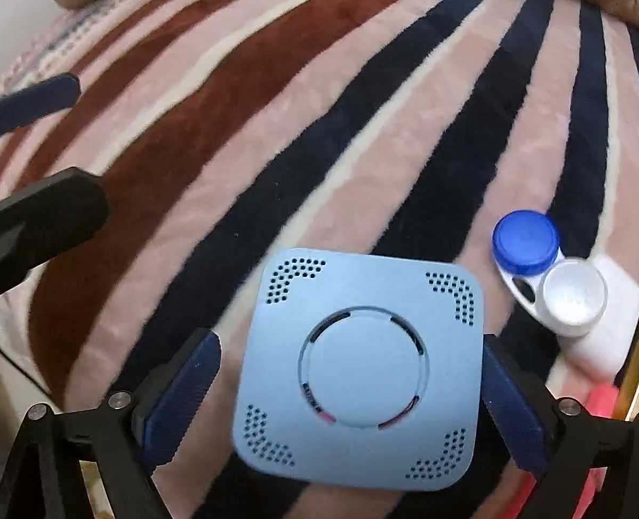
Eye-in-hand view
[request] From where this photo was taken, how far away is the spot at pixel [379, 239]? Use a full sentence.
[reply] The z-distance from the camera to the spot at pixel [379, 239] is 16 centimeters.
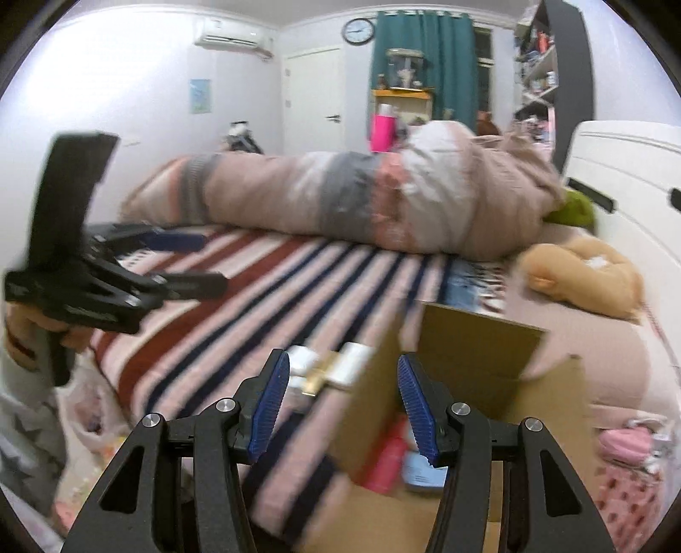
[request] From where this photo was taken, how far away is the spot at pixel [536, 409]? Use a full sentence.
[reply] The z-distance from the camera to the spot at pixel [536, 409] is 17 centimeters.
